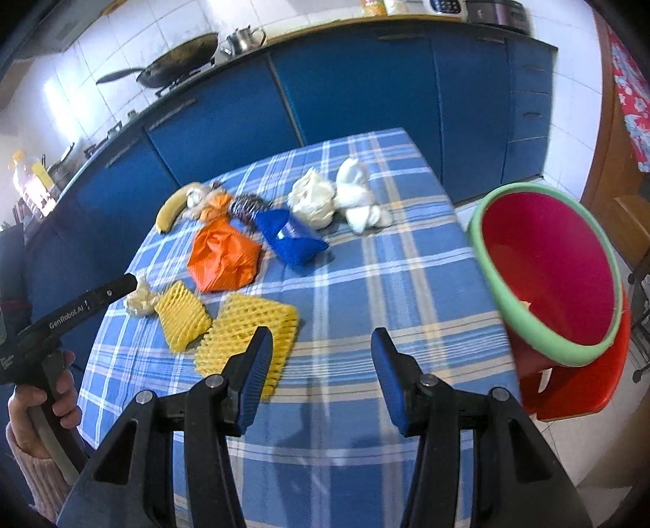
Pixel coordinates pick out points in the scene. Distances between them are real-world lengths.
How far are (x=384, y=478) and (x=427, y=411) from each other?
0.104 m

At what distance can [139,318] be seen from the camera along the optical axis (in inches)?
10.93

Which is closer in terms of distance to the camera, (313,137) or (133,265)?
(133,265)

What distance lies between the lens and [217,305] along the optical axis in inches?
9.82

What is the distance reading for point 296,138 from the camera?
62.4cm

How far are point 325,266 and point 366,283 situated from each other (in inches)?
1.83

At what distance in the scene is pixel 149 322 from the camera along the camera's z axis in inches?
10.50

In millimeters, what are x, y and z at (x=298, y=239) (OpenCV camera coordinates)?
(-23, -27, 225)

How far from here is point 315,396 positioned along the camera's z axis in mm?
164

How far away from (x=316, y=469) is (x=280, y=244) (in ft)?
0.633

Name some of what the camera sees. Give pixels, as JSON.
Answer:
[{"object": "yellow net", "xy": [248, 336]}, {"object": "red stool", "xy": [577, 386]}]

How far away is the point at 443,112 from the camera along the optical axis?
2.069 ft

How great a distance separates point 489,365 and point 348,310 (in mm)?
121

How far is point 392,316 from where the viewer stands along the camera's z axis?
18.8 cm

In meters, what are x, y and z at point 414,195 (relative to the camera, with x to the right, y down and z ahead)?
(0.106, -0.085, 0.267)

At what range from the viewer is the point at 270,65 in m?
0.458

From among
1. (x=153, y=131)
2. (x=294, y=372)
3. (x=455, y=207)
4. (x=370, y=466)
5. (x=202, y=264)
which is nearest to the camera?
(x=370, y=466)

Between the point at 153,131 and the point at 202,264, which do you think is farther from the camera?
the point at 153,131
